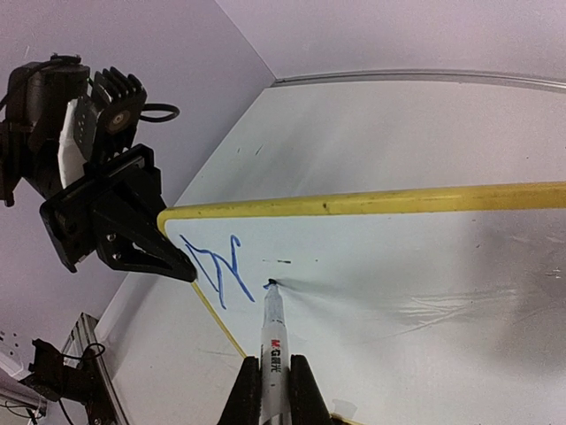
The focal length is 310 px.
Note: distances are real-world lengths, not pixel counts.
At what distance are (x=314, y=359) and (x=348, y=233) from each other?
10.6cm

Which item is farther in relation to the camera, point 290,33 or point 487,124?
point 290,33

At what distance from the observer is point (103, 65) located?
0.487 metres

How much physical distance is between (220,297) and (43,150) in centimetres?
19.6

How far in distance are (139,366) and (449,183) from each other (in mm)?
520

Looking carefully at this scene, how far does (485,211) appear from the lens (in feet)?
0.232

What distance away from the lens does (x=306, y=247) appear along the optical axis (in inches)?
4.67

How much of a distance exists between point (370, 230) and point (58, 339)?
0.751 metres

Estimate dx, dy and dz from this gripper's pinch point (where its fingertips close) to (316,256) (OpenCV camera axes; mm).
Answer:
(13, -35, 24)

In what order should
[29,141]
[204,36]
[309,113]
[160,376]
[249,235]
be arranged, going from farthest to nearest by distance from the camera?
[204,36] > [309,113] > [160,376] > [29,141] > [249,235]

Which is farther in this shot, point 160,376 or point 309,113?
point 309,113

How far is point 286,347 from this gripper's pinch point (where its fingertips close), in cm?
0.7

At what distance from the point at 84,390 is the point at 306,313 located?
50.8 centimetres

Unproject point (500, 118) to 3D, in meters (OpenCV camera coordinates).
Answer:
(0.283, -0.121, 0.301)

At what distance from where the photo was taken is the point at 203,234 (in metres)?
0.156

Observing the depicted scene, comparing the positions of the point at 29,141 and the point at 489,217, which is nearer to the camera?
the point at 489,217

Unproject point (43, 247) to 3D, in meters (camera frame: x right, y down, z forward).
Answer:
(-0.474, 0.068, 0.495)

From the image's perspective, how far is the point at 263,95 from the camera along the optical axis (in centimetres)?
70.4

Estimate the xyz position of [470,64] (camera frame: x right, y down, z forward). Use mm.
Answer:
(310, -239, 379)

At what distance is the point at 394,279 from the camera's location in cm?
10.2

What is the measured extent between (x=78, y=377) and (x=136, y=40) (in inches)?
25.94

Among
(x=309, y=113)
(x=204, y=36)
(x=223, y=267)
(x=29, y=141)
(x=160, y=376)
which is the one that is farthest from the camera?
(x=204, y=36)

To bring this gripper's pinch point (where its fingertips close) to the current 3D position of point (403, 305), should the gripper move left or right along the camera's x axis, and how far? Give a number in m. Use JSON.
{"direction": "right", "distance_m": 0.047}

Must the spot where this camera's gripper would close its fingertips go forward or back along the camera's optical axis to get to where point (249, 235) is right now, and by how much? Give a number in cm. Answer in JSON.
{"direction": "forward", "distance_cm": 4.1}

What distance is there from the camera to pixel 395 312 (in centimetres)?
11.1

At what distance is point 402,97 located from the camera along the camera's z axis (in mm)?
425

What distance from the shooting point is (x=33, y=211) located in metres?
0.468
